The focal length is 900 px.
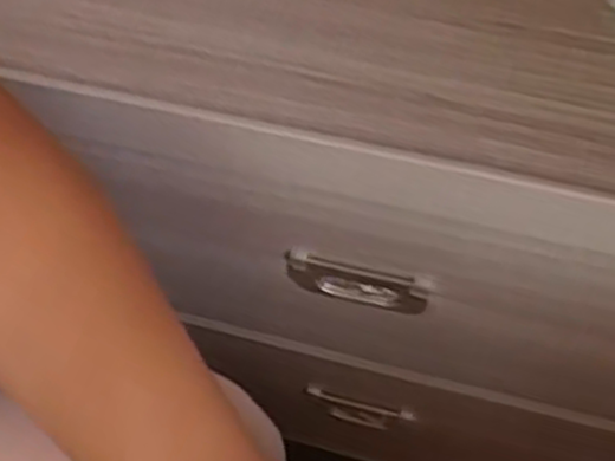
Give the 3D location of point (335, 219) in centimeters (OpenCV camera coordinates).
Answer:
(1.3, -0.5, 43.2)

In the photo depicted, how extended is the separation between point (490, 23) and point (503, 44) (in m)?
0.013

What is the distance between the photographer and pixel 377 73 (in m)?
0.398

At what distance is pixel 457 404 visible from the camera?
57.6cm

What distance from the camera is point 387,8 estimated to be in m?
0.416

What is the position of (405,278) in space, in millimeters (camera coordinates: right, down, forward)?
(50, 25, 461)

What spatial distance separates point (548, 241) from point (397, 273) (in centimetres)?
8.8

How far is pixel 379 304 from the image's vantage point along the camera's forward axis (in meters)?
0.488

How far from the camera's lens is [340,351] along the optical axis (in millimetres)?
557

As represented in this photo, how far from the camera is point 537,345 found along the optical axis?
0.479m

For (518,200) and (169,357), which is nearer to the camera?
(169,357)

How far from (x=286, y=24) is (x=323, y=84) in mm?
38

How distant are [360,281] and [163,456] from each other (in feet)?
0.703

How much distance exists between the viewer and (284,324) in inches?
21.57

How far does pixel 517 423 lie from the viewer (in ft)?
1.878

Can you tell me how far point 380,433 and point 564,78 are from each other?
0.333 metres

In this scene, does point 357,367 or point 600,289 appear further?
point 357,367

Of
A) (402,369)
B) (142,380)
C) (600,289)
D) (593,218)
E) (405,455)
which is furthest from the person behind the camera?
(405,455)

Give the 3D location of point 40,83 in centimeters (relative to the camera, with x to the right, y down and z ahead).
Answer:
(-11.9, -6.5, 40.4)

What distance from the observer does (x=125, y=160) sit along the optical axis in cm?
44.3

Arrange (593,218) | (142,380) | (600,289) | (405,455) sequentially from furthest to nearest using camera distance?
(405,455), (600,289), (593,218), (142,380)

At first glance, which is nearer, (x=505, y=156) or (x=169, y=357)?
(x=169, y=357)

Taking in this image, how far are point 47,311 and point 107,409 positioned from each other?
0.124 feet
